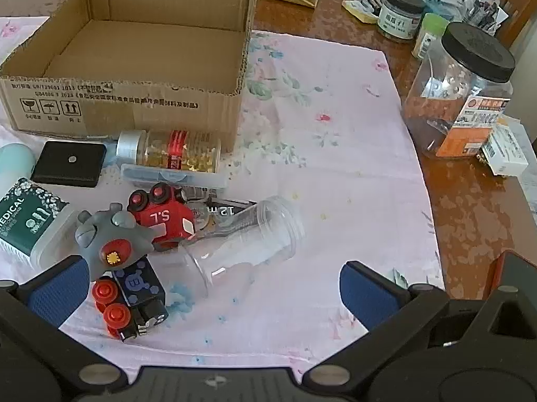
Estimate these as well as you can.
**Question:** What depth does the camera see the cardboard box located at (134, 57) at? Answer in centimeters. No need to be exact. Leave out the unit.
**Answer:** 48

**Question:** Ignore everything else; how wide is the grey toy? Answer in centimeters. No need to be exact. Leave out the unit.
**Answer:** 5

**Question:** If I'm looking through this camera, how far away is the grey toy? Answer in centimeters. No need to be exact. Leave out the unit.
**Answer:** 25

